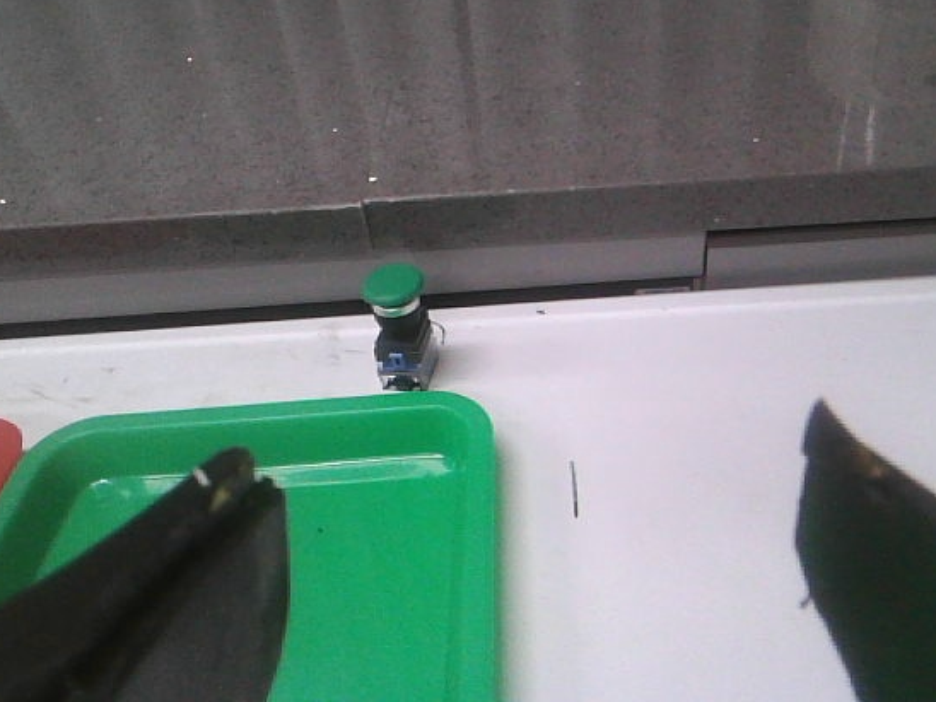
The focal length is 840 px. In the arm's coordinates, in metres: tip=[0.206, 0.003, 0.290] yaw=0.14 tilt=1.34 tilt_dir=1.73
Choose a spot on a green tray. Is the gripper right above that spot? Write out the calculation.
Green tray: at (388, 475)
Spot straight below the gripper: below the picture
Offset right in the picture ≈ -0.106 m
Offset up in the picture ≈ 0.248 m
Picture right, in the arm's axes = (cos(yaw), sin(yaw)) = (cos(0.14), sin(0.14)) = (0.990, 0.140)
Picture up, in the arm's axes = (-sin(yaw), cos(yaw)) = (-0.140, 0.990)
Move = offset right × picture right + offset up × picture up = -0.106 × (0.990, 0.140) + 0.248 × (-0.140, 0.990) = (-0.140, 0.231) m
New position = tip + move = (0.206, 0.003) + (-0.140, 0.231) = (0.066, 0.234) m
Distance to move = √((-0.140)² + 0.231²) = 0.270 m
Lined up (within 0.02 m)? 0.270 ≥ 0.02, so no
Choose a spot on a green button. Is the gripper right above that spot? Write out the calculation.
Green button: at (395, 284)
Spot straight below the gripper: below the picture
Offset right in the picture ≈ -0.098 m
Offset up in the picture ≈ 0.330 m
Picture right, in the arm's axes = (cos(yaw), sin(yaw)) = (cos(0.14), sin(0.14)) = (0.990, 0.140)
Picture up, in the arm's axes = (-sin(yaw), cos(yaw)) = (-0.140, 0.990)
Move = offset right × picture right + offset up × picture up = -0.098 × (0.990, 0.140) + 0.330 × (-0.140, 0.990) = (-0.143, 0.313) m
New position = tip + move = (0.206, 0.003) + (-0.143, 0.313) = (0.063, 0.316) m
Distance to move = √((-0.143)² + 0.313²) = 0.344 m
Lined up (within 0.02 m)? 0.344 ≥ 0.02, so no
